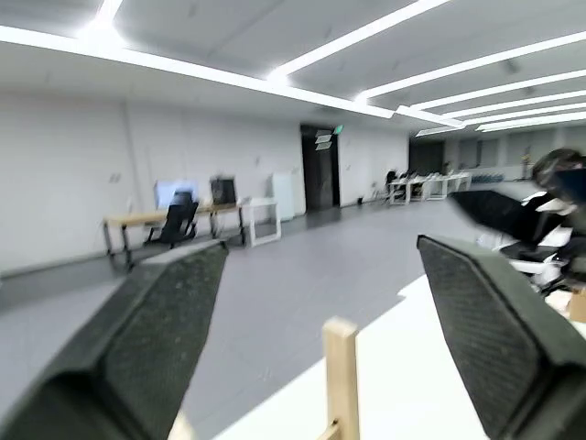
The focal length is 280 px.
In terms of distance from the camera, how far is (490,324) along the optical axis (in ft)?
0.197

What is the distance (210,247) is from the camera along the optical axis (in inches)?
3.47

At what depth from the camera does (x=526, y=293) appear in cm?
5.8

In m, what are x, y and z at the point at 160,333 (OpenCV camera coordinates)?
(-0.031, 0.022, 0.062)

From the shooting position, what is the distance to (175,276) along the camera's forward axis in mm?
68

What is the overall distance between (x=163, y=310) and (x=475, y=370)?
0.244 feet

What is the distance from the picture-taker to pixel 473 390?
0.221ft

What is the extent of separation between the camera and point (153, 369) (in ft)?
0.193

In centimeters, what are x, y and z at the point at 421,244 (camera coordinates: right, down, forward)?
(4.1, 0.3, 9.5)

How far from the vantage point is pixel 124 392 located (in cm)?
5.1

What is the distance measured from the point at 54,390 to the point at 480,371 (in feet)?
0.273

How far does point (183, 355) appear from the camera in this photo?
0.228 ft

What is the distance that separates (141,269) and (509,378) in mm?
83

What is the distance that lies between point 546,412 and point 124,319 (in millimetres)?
79

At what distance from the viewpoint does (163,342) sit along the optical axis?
0.062 metres

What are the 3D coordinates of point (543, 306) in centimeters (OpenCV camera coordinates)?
(4.8, 1.5, 5.5)
